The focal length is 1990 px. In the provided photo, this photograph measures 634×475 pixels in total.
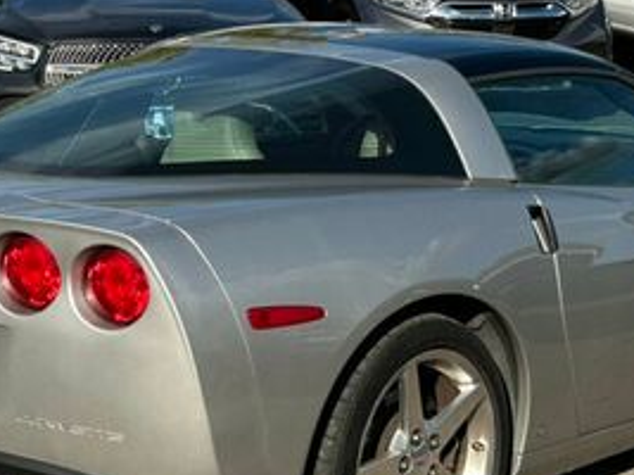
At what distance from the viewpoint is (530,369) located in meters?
4.87

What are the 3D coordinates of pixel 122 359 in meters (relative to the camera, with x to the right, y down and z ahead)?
(-0.41, 0.26, 4.15)

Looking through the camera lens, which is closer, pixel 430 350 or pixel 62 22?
pixel 430 350

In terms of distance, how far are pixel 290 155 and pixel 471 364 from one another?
2.17 feet

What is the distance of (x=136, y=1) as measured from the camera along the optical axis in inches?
415

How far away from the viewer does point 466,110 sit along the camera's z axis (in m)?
5.06

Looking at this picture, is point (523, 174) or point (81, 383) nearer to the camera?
point (81, 383)

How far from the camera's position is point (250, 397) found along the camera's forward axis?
13.8ft

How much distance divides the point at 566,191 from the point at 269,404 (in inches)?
49.0

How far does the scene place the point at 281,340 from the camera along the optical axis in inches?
167

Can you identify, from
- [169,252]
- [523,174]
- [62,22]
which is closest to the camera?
[169,252]

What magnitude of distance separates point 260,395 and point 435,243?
648 mm

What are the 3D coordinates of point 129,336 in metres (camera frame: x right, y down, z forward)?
(-0.39, 0.21, 4.14)

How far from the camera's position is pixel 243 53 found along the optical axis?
5405mm

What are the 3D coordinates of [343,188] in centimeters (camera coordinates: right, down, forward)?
(6, -11, 466)

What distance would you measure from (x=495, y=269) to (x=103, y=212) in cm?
100

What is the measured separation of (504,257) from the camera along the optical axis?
4781mm

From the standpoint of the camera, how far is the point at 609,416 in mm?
5167

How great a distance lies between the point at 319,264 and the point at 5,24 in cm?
630

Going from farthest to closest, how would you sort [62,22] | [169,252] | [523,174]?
1. [62,22]
2. [523,174]
3. [169,252]

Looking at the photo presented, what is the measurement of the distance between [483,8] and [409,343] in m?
9.09

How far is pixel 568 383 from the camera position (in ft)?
16.4
